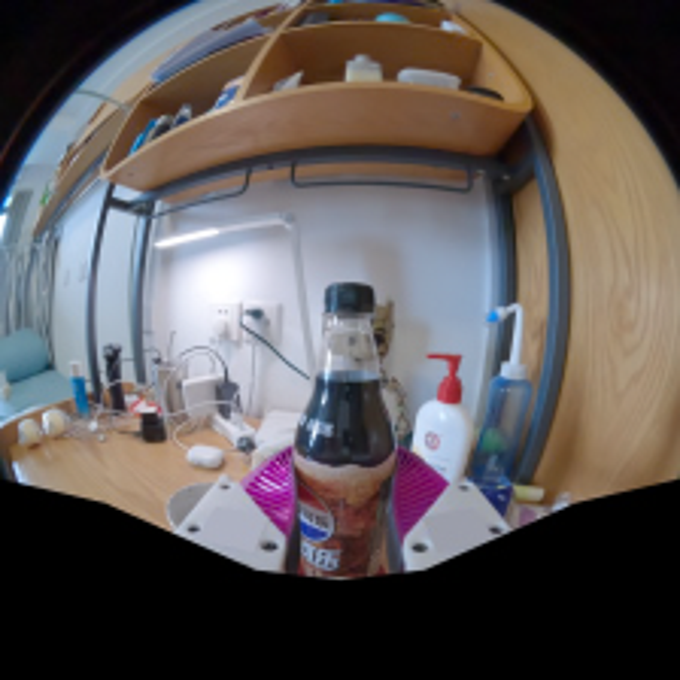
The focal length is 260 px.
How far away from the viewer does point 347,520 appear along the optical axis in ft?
0.327

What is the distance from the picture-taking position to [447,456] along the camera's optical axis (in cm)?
25.8

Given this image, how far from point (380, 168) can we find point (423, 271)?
21.7 centimetres

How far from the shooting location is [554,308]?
266mm

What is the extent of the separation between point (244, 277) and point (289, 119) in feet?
1.138

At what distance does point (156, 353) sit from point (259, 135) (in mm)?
604

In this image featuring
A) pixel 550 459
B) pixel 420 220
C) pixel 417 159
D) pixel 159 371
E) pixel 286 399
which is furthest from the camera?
pixel 286 399

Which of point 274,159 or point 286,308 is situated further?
point 286,308

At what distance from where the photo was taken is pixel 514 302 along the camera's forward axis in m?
0.435

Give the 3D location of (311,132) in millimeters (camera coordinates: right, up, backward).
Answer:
(-48, 322, -317)

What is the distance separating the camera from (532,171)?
25.6 centimetres

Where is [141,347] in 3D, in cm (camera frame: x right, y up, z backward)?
(-56.2, -2.5, -58.4)

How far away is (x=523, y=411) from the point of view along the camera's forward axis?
1.022 feet

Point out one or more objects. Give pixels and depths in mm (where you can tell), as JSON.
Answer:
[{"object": "blue spray bottle", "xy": [505, 396], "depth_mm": 311}, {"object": "wooden shelf", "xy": [320, 116], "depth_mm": 277}, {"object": "wooden desk", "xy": [107, 475]}, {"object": "dark cola bottle", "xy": [344, 441], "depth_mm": 99}]

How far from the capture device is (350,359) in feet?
0.350

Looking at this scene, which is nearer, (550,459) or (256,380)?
(550,459)

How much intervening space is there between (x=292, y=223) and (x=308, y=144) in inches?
5.82

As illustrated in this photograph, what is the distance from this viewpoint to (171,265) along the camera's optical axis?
567 mm
